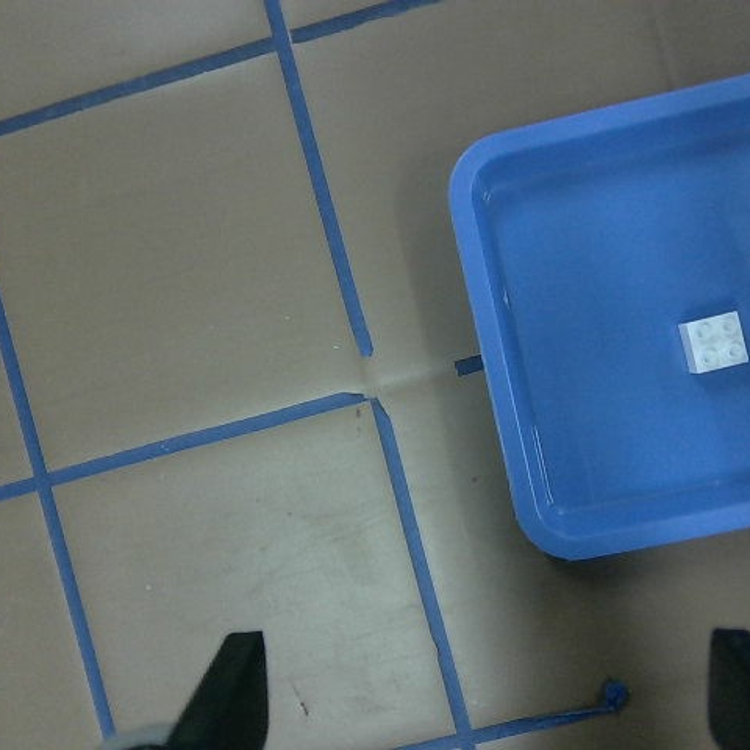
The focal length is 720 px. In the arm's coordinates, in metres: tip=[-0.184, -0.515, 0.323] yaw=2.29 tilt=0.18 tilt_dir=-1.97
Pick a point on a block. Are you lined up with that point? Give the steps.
Block: pixel (710, 339)
Spot straight below the gripper: (493, 489)
Gap right in the picture ≈ 0.138 m
Gap up in the picture ≈ 0.097 m
Picture right, in the arm's axes = (cos(yaw), sin(yaw)) = (cos(2.29), sin(2.29)) = (-0.659, 0.752)
Picture up, in the arm's axes = (-sin(yaw), cos(yaw)) = (-0.752, -0.659)
Move = gap right × picture right + gap up × picture up = 0.138 × (-0.659, 0.752) + 0.097 × (-0.752, -0.659) = (-0.164, 0.040) m
New position = tip + move = (-0.184, -0.515) + (-0.164, 0.040) = (-0.348, -0.475) m
Length of the move = √((-0.164)² + 0.040²) = 0.169 m
Lined up (within 0.02 m)? 0.169 ≥ 0.02, so no
